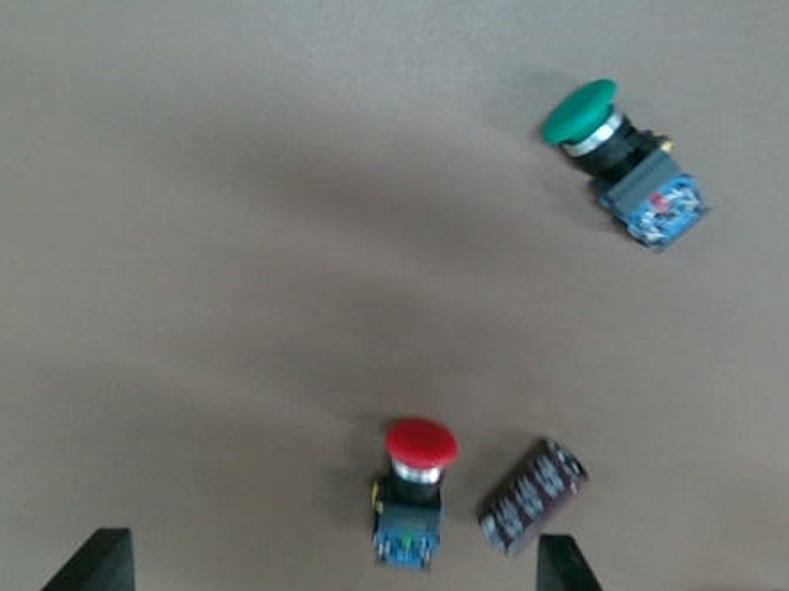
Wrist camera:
what's the forward distance to the green button at (586, 109) from the fingertips along the gripper's pointing direction
Give it in inches. Answer: 5.7in
how far is the green button at (586, 109) off the gripper line vertically in the hand cam
Give it in inches. Answer: 4.9in up
gripper to the green button at (586, 109): go left or go right? Answer: Right
Q: how far are the fingertips from the red button at (421, 444)? Give it in inches. Answer: 7.9in
